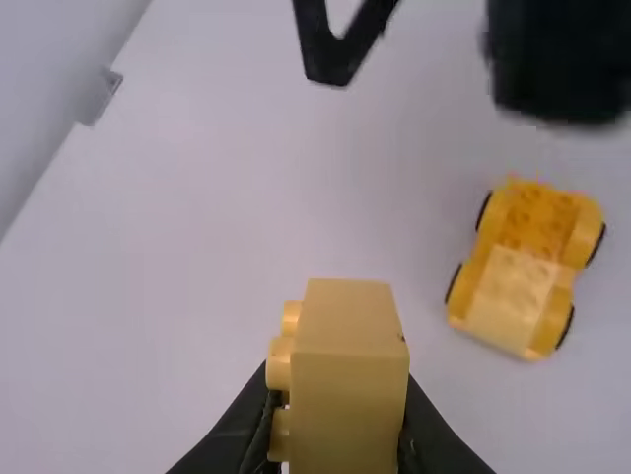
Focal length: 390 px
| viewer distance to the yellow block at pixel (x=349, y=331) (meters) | 0.07 |
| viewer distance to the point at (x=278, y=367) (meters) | 0.07 |
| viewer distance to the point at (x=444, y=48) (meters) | 0.29 |
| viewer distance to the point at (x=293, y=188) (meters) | 0.30 |
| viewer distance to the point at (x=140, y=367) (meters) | 0.29 |
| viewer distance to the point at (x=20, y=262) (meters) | 0.37 |
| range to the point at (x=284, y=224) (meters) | 0.29 |
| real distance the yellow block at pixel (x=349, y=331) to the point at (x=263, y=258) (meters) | 0.22 |
